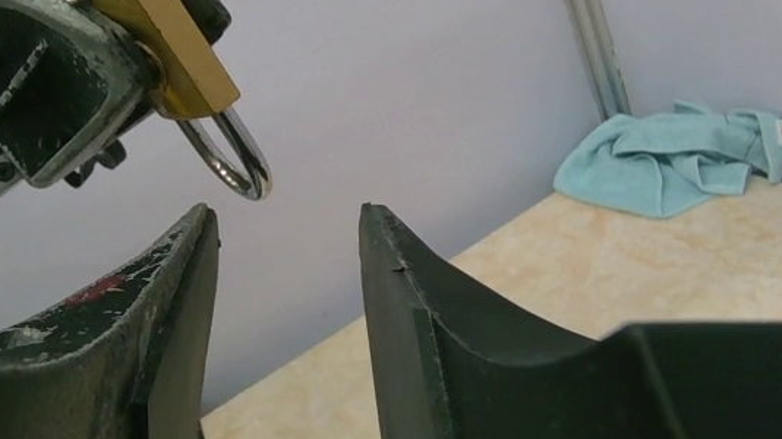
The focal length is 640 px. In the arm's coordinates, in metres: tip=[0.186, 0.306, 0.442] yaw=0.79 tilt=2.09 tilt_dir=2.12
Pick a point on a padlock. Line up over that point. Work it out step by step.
Padlock: at (138, 0)
Spot straight below the gripper: (292, 215)
Gap right in the picture ≈ -0.006 m
Gap up in the picture ≈ -0.016 m (measured in the arm's xy plane; from this camera angle, the point appears above the landing spot)
Picture right, in the arm's axes = (cos(yaw), sin(yaw)) = (cos(0.79), sin(0.79)) = (0.704, 0.710)
Picture up, in the arm's axes = (-sin(yaw), cos(yaw)) = (-0.710, 0.704)
Move = gap right * picture right + gap up * picture up = -0.006 * (0.704, 0.710) + (-0.016) * (-0.710, 0.704) = (0.007, -0.016) m
New position = tip + move = (0.186, 0.306) + (0.007, -0.016) = (0.193, 0.290) m
Distance to move = sqrt(0.007^2 + (-0.016)^2) = 0.017 m
Lined up to begin with (within 0.02 m)? 0.017 < 0.02, so yes
